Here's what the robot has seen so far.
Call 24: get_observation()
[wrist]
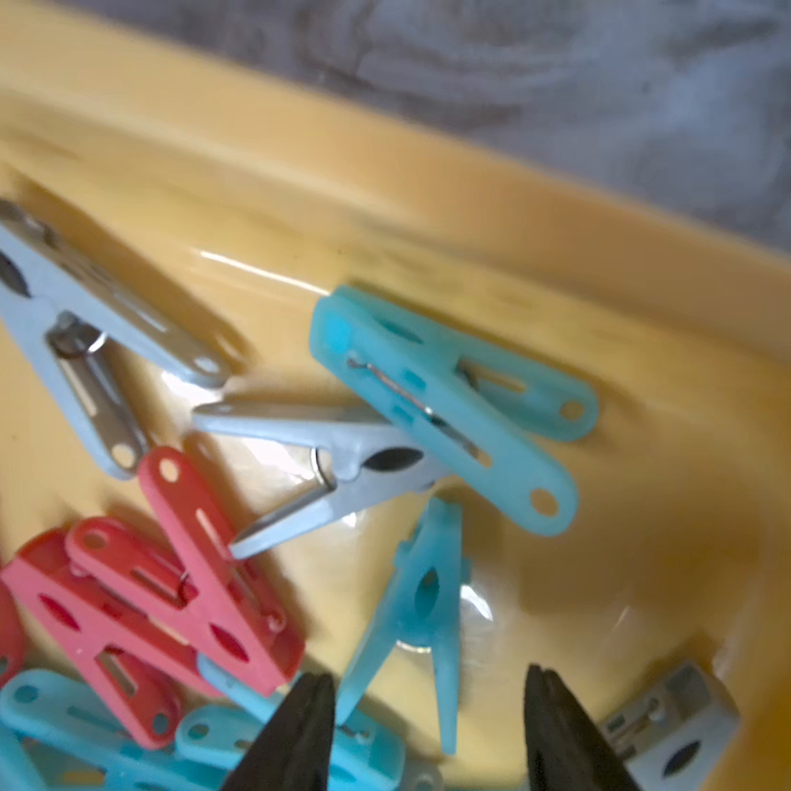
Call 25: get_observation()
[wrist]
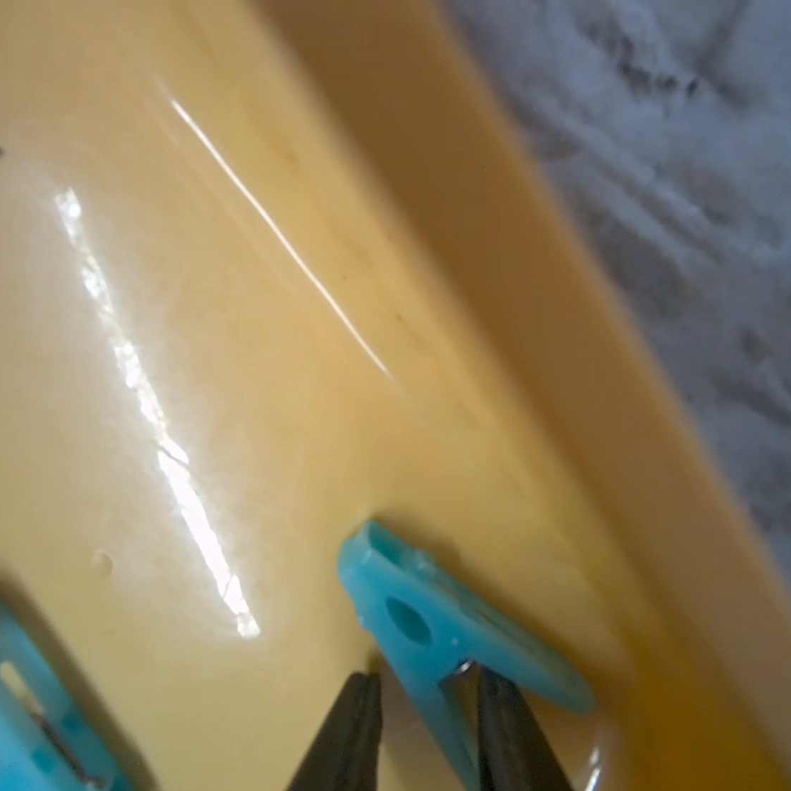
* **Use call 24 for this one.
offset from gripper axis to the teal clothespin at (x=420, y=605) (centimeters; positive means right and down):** (+0, -1)
